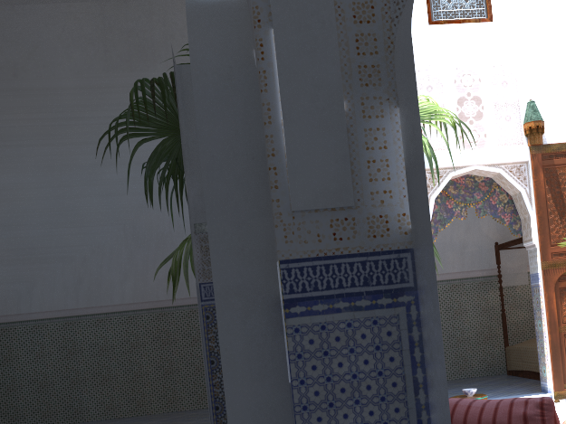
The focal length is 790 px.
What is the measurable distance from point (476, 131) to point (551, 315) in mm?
1917

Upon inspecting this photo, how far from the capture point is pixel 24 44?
1043cm

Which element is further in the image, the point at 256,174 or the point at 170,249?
the point at 170,249

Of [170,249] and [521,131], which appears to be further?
[170,249]

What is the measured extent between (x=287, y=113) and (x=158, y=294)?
335 inches

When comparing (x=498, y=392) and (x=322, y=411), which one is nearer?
(x=322, y=411)

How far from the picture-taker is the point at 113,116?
10.4 m

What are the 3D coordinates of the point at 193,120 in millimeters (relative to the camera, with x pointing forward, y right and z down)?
(4132, -443, -447)

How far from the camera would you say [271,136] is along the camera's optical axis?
1801 millimetres

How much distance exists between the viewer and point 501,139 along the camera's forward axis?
7.72 metres

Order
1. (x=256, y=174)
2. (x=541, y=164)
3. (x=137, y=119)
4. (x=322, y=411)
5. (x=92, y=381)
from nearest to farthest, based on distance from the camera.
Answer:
(x=322, y=411)
(x=256, y=174)
(x=137, y=119)
(x=541, y=164)
(x=92, y=381)

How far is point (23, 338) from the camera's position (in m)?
9.89

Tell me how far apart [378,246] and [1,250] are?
9.03 meters

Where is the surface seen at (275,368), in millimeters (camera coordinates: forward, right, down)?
(1798, -18, 358)

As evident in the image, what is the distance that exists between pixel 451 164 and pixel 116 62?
190 inches

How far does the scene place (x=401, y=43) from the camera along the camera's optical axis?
176 cm

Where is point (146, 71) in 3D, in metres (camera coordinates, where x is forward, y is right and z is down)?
(10.46, -1.69, -1.72)

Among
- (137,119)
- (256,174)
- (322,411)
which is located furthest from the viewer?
(137,119)

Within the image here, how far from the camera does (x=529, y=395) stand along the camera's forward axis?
7517mm

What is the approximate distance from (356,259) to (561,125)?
6.61m

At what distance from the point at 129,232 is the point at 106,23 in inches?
103

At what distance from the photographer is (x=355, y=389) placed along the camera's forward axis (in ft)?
5.67

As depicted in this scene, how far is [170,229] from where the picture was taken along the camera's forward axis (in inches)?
401
